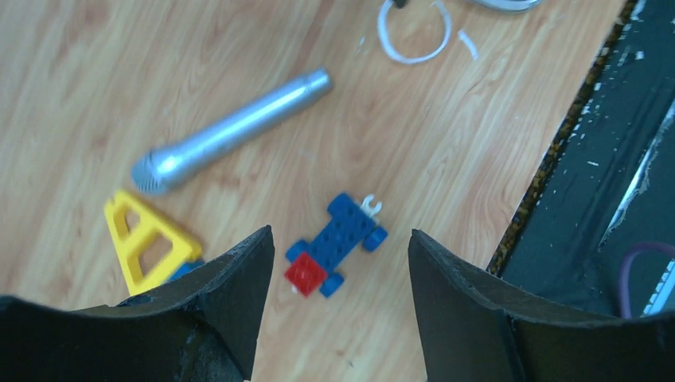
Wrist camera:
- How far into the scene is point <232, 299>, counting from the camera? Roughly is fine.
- 9 centimetres
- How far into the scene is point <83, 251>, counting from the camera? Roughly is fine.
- 42 centimetres
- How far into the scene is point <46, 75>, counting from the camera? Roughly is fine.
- 44 centimetres
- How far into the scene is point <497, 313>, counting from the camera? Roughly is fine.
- 7 centimetres
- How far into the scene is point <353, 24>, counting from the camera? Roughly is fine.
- 36 centimetres
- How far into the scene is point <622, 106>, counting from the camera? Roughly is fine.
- 31 centimetres
